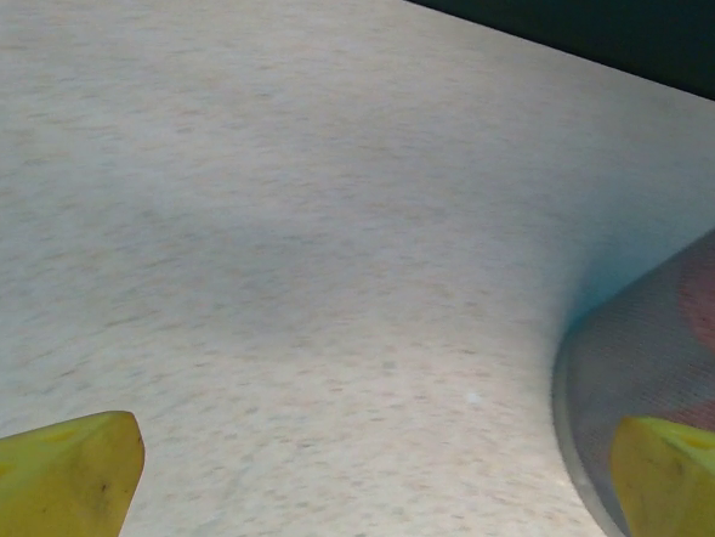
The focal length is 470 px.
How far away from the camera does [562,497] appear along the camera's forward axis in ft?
1.026

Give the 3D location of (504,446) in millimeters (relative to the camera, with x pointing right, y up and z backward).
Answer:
(100, -121, -318)

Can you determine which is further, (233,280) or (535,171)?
(535,171)

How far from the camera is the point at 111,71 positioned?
368 millimetres

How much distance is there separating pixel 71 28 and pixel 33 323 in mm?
247

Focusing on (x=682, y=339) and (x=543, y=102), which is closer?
(x=682, y=339)

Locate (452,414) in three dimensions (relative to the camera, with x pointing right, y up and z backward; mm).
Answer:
(64, -99, -319)

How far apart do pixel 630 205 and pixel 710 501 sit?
1.511 ft

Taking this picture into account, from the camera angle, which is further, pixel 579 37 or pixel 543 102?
pixel 579 37

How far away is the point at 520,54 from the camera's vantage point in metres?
0.520

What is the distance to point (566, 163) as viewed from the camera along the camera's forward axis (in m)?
0.461

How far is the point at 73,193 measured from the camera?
0.318m

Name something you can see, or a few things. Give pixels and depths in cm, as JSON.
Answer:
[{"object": "bin", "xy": [671, 365], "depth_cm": 25.6}]

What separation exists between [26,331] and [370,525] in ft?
0.755

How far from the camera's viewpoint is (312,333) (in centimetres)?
31.9

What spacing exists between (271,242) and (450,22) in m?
0.346

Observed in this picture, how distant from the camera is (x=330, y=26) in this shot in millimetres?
458

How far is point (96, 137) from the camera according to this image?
340 millimetres
